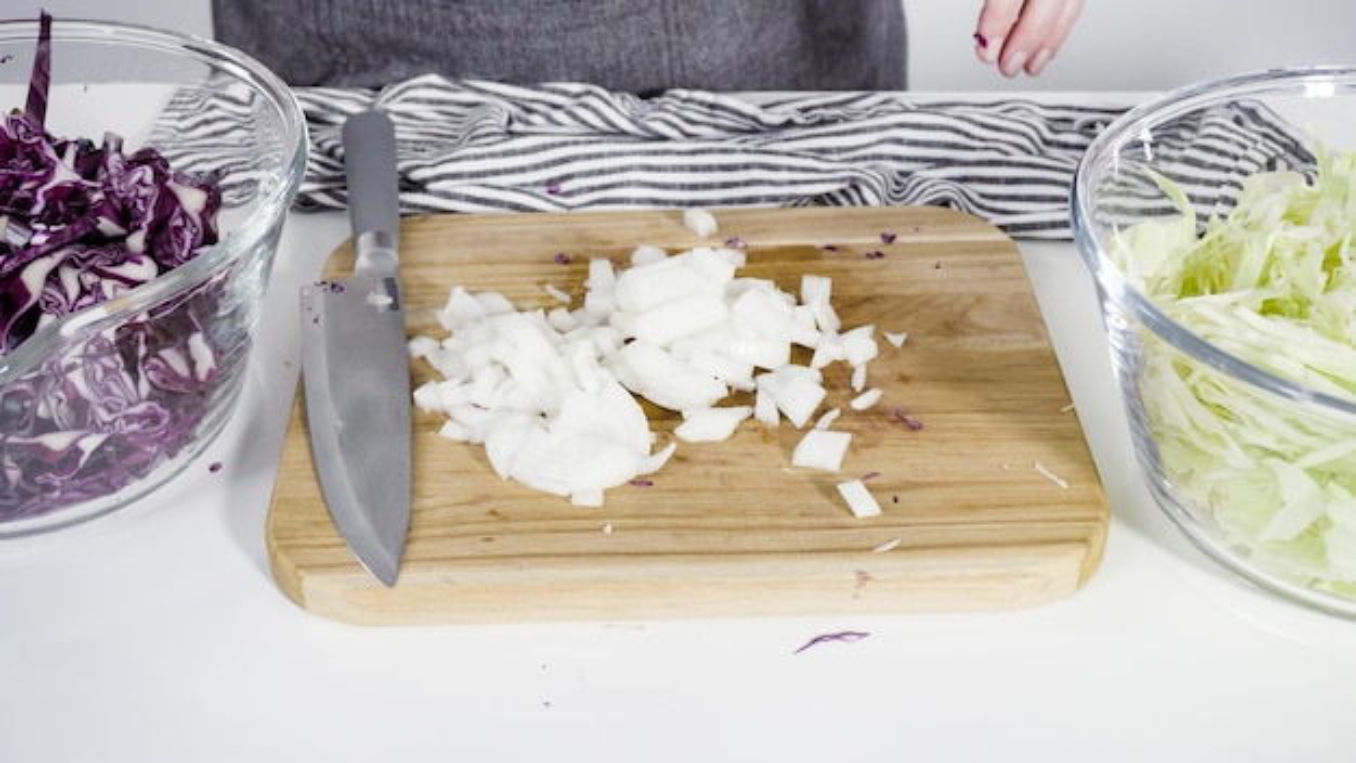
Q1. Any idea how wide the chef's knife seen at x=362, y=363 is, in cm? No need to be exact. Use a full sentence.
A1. A grasp on the chef's knife seen at x=362, y=363 requires a jaw opening of about 5 cm.

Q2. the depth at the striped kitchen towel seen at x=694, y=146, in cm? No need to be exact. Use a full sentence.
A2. The depth of the striped kitchen towel seen at x=694, y=146 is 150 cm.

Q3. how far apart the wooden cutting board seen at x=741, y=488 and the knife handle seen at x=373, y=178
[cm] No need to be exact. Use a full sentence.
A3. The segment joining the wooden cutting board seen at x=741, y=488 and the knife handle seen at x=373, y=178 has a length of 31 cm.

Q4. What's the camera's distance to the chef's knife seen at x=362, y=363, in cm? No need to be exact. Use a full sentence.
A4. The distance from the camera to the chef's knife seen at x=362, y=363 is 131 cm.

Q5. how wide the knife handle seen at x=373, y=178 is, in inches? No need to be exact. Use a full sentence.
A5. Edge to edge, the knife handle seen at x=373, y=178 spans 1 in.

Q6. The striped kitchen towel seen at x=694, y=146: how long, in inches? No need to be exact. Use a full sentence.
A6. The real-world length of the striped kitchen towel seen at x=694, y=146 comes to approximately 25 in.

